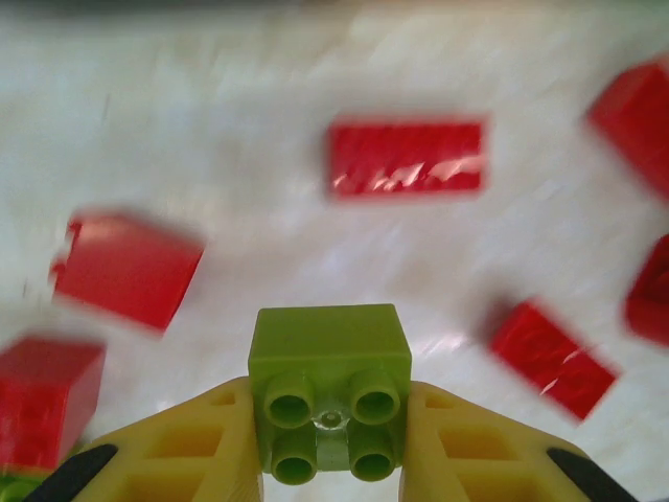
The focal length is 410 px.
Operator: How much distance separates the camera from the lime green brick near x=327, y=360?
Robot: 80 mm
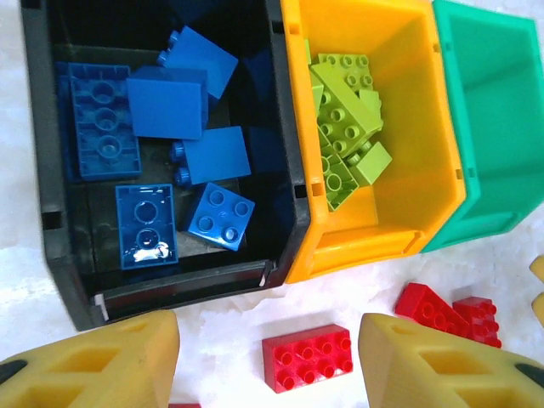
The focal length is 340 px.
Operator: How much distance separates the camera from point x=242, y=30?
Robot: 204 mm
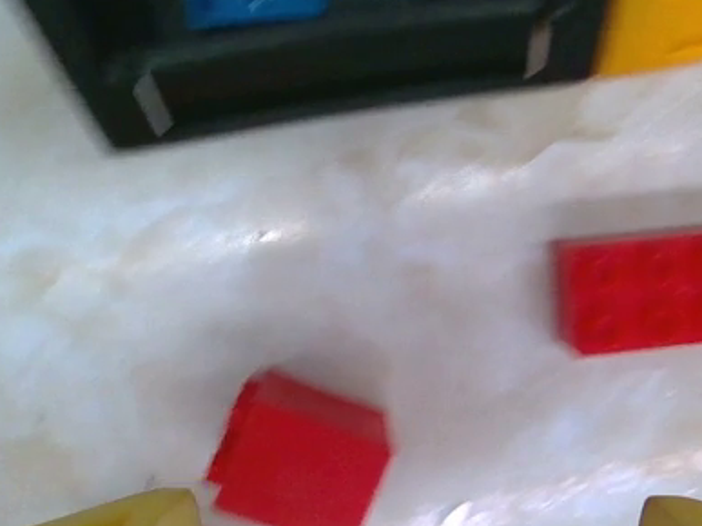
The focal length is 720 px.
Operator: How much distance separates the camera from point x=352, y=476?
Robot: 184 mm
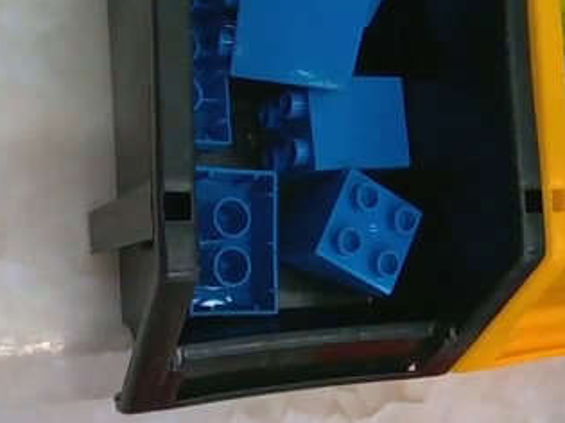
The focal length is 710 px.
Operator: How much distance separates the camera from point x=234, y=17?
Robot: 228 mm
